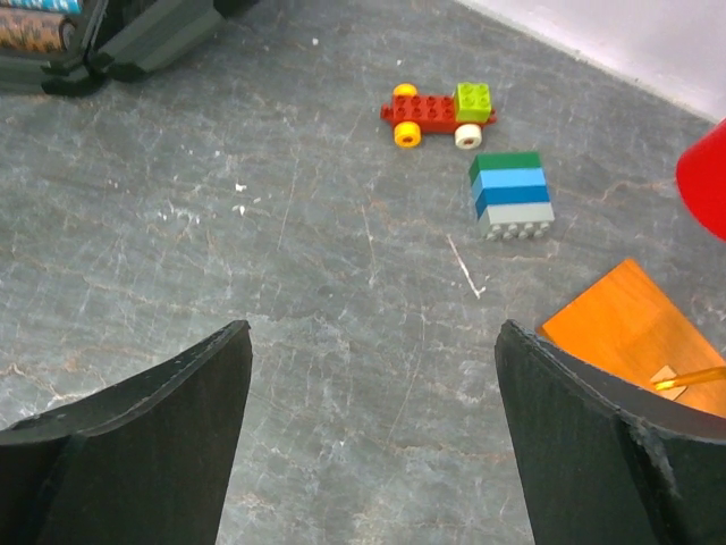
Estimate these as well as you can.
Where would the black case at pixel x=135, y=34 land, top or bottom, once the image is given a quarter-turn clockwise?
Top
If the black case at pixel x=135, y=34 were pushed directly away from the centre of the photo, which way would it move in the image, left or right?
Left
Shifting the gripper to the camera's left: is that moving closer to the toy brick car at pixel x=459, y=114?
No
